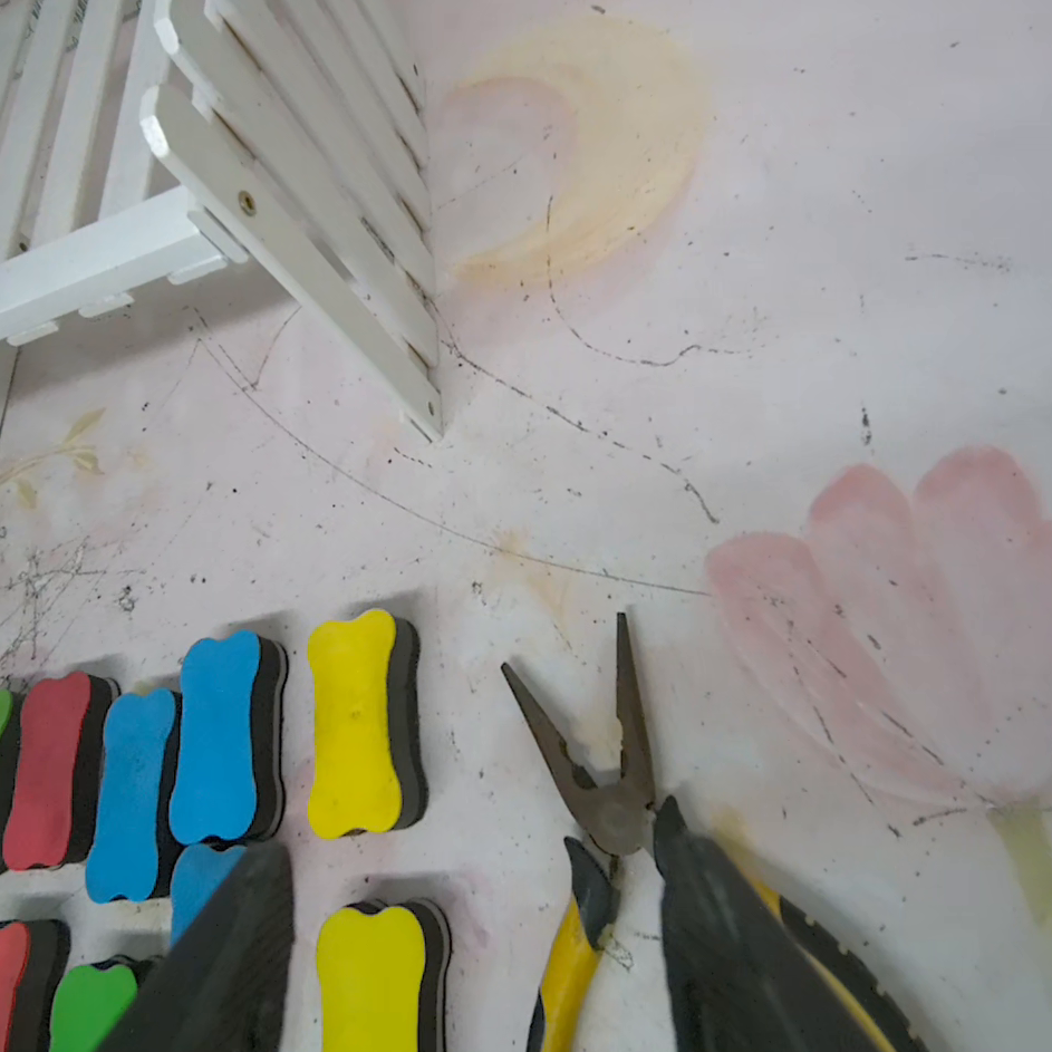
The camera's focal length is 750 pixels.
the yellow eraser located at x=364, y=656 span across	0.037 metres.
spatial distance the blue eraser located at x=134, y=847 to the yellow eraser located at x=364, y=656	0.114 metres.
